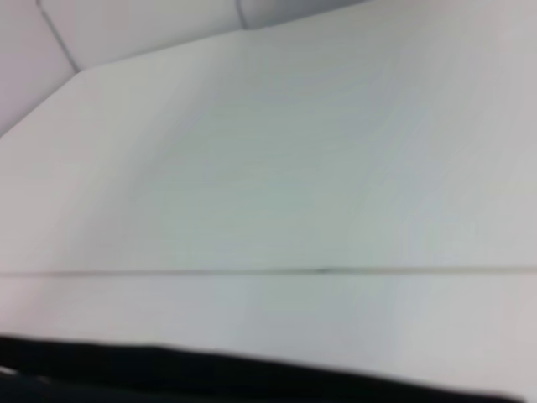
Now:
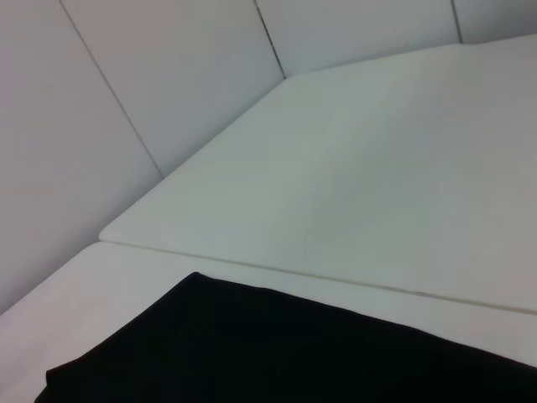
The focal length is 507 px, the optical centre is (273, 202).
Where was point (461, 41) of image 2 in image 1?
[244, 27]
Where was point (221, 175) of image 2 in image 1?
[1, 180]
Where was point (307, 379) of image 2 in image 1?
[82, 381]
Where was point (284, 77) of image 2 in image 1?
[76, 71]
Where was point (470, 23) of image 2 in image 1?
[250, 10]
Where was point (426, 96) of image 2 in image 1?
[213, 81]
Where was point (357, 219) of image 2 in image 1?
[144, 206]
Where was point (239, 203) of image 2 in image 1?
[19, 208]
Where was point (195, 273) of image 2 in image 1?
out of view
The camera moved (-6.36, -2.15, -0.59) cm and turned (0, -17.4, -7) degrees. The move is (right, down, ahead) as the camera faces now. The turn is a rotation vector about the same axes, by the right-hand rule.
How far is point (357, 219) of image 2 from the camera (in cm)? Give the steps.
Same point in image 1: (144, 206)
Lens distortion: small
With the camera's turn undone = (144, 206) rotated by (0, 17.4, 7) degrees = (301, 200)
Shift in x = 301 - 357 = -56 px
Pixels from centre = 301 - 273 = 28 px
Depth = (focal length · move right - pixels from centre · move ahead) / shift = (507 · (-6.36) - 28 · (-0.59)) / (-56) = (-3224.52 - (-16.52)) / (-56) = -3208 / (-56) = 57.3 cm
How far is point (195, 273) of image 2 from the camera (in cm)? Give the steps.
Same point in image 1: out of view, so can't triangulate
Estimated depth ≈ 61.6 cm
